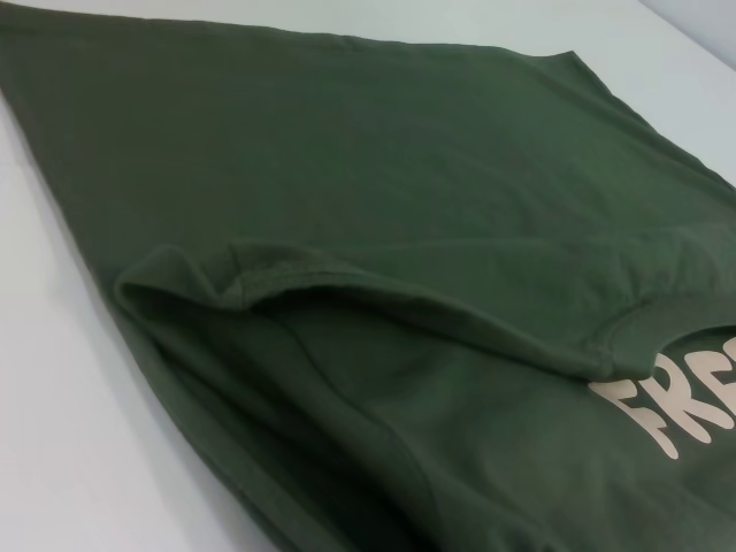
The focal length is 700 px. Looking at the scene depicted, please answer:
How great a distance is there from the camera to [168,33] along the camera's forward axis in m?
0.42

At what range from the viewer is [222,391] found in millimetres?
243

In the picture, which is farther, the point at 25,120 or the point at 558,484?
the point at 25,120

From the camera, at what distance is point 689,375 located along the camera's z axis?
34.9 centimetres

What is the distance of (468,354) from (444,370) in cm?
2.0

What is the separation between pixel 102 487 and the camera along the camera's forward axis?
20.3cm

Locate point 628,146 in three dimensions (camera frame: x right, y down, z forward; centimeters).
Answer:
(20.2, -10.1, 53.2)

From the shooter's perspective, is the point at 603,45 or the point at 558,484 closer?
the point at 558,484

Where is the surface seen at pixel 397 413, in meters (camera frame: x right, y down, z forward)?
(0.013, 0.048, 0.251)

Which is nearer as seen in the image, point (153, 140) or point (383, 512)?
point (383, 512)

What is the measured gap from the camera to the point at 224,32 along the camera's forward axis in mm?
449

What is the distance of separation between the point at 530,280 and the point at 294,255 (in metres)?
0.13

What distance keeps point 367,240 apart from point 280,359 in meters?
0.10

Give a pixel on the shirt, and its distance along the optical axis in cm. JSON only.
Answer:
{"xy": [403, 173], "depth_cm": 39.2}

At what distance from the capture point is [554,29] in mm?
716

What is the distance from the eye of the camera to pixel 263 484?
0.714 feet

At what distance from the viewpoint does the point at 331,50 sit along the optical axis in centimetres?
48.5

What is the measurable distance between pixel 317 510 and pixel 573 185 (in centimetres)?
30.4
